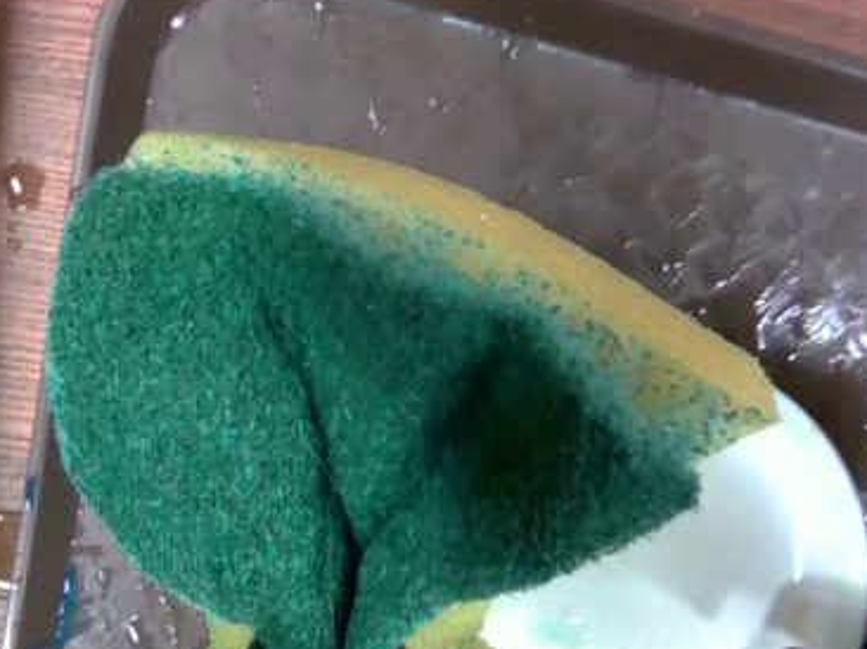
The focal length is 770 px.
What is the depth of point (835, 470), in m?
0.237
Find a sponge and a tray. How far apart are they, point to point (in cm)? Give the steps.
Sponge: at (394, 410), depth ≈ 8.8 cm
Tray: at (842, 209), depth ≈ 23.2 cm
Offset across the image ≈ 15.9 cm
Depth offset = 23.2 - 8.8 = 14.4 cm
Straight-line distance = sqrt(offset across the image^2 + depth offset^2) = sqrt(15.9^2 + 14.4^2) = 21.5 cm
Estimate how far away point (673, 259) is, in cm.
23.0
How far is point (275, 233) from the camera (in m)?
0.092
